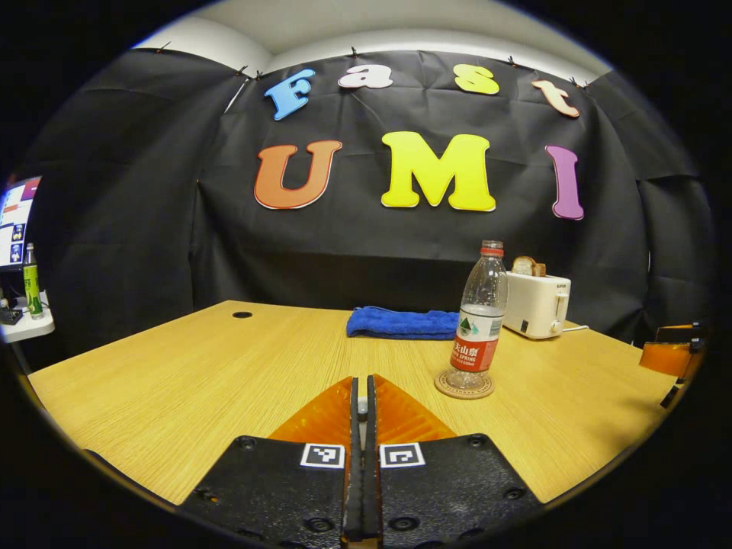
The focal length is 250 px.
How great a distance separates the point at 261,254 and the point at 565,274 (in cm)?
97.9

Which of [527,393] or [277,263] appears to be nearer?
[527,393]

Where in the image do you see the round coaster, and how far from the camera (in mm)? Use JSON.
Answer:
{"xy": [467, 393], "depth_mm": 255}

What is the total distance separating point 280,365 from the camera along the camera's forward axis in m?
0.328

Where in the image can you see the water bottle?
[478, 320]

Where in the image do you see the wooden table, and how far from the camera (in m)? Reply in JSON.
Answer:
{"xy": [184, 389], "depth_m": 0.208}

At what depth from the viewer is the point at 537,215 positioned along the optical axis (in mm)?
573

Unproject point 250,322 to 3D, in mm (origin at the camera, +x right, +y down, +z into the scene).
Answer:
(-271, 128, 516)

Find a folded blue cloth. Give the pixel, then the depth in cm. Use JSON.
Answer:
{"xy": [401, 322], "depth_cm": 51.5}

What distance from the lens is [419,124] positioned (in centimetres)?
64.5

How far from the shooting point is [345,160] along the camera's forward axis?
0.696 m

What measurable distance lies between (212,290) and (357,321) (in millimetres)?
605

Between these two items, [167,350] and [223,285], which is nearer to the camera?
[167,350]

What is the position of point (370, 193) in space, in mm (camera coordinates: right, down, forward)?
(12, -270, 677)

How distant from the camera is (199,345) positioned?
13.72 inches

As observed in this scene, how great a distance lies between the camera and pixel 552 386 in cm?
23.9

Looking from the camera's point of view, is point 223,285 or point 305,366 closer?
point 305,366

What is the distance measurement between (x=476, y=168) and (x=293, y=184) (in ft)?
1.897

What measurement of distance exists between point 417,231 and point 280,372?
52.3 cm

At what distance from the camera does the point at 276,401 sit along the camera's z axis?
23.4cm

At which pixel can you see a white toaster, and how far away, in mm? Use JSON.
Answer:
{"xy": [536, 305], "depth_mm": 425}

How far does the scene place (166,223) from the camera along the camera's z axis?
625 millimetres
